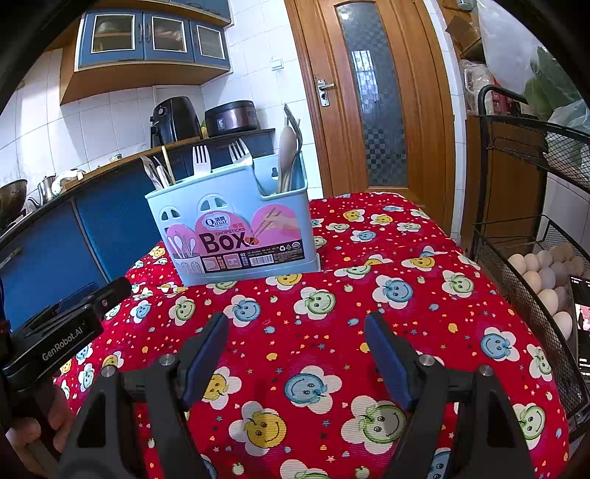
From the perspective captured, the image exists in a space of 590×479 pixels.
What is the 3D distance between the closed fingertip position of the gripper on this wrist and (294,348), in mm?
57

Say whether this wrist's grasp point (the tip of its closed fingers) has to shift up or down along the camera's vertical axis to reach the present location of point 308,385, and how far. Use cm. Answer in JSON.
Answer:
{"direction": "down", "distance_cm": 5.4}

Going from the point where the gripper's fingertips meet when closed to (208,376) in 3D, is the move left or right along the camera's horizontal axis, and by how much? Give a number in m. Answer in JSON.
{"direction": "left", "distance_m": 0.037}

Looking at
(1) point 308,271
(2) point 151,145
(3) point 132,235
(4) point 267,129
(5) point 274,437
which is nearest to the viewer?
(5) point 274,437

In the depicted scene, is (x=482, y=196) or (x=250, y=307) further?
(x=482, y=196)

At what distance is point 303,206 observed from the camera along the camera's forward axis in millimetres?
226

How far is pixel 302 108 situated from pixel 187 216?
4.281 feet

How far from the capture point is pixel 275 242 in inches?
9.48

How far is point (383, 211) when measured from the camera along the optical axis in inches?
14.69

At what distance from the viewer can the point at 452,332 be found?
14.0cm

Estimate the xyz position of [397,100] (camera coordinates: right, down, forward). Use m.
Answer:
(0.579, -0.889, 0.965)

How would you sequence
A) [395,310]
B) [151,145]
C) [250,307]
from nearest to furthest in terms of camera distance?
[395,310] → [250,307] → [151,145]

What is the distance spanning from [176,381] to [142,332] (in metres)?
0.210

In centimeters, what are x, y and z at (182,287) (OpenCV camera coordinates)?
(-15.4, 4.3, 27.7)

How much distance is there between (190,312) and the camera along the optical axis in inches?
8.74

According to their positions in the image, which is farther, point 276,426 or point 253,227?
point 253,227

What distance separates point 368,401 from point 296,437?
0.168ft

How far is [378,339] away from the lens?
91 mm

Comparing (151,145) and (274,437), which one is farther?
(151,145)

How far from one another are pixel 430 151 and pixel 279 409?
1410mm

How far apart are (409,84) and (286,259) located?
1325 millimetres

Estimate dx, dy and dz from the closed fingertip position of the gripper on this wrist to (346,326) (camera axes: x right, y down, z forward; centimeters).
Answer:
(4.1, 2.2, 5.0)

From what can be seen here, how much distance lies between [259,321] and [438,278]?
0.184m

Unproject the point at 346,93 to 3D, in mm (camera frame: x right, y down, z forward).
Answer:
(296, -948, 1045)

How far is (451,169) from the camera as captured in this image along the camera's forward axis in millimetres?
1039

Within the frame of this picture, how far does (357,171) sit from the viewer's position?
129.4cm

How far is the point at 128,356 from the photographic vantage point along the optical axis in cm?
17.8
